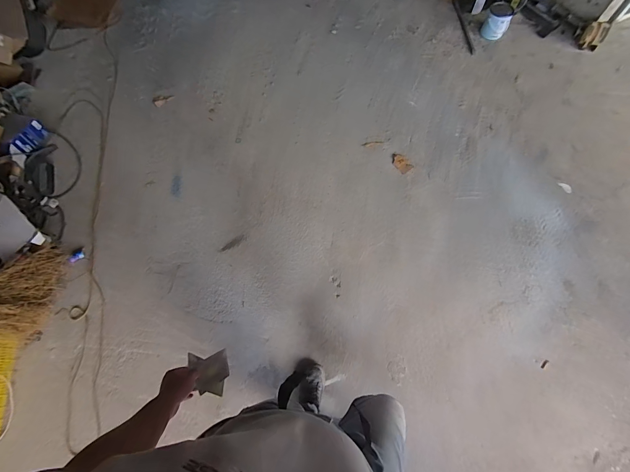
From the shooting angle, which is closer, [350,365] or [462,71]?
[350,365]

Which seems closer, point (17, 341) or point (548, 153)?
point (17, 341)

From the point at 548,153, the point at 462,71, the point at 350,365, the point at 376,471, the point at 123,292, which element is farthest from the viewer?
the point at 462,71

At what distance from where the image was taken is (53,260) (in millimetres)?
1687

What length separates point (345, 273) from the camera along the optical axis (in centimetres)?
166.8

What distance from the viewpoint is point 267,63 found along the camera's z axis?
2.27 metres

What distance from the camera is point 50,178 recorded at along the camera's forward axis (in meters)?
2.00

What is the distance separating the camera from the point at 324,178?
73.97 inches

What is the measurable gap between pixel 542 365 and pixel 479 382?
1.074 feet

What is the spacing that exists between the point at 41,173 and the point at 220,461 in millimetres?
2549

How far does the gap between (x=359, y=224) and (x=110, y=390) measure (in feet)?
5.09

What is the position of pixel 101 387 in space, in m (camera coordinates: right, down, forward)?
(-1.067, 0.757, 1.504)

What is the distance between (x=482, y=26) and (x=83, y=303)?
3219mm

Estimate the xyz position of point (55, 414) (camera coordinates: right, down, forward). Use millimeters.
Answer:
(-1267, 873, 1471)

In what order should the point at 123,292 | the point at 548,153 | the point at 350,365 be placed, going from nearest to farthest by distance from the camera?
1. the point at 350,365
2. the point at 123,292
3. the point at 548,153

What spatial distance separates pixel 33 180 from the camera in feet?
6.56

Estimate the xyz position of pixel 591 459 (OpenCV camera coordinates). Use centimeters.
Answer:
(118.6, 95.9, 129.3)

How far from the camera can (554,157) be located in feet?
6.02

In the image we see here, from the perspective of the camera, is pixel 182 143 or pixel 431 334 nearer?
pixel 431 334

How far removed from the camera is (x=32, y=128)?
81.27 inches

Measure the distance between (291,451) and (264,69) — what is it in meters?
2.44

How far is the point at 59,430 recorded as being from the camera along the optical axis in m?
1.44

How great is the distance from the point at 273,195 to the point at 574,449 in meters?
1.90
